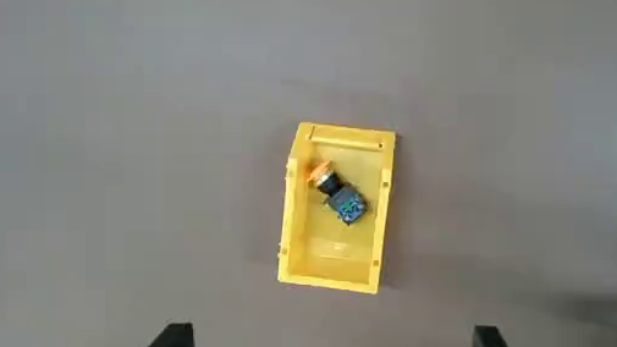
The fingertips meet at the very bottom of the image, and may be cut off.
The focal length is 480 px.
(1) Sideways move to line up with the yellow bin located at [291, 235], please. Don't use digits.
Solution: left by seventy-seven millimetres
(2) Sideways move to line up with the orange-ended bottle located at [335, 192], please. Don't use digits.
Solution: left by thirty millimetres
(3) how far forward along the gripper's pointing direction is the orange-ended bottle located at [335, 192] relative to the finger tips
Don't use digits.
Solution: four hundred twenty millimetres
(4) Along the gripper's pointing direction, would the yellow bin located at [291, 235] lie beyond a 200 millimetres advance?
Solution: yes
